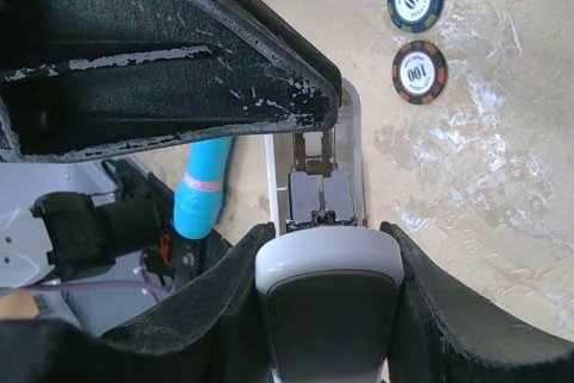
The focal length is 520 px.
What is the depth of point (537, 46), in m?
0.272
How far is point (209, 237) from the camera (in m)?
0.547
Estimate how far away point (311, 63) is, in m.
0.131
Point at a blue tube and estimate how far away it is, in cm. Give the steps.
Location: (200, 189)
Opposite edges: (180, 184), (222, 190)
Span in pixels = √((222 - 180)² + (190 - 184)²) = 42 px
Actual span ≈ 3.9 cm
Distance = focal length × actual span / span in pixels = 520 × 3.9 / 42 = 48.3 cm
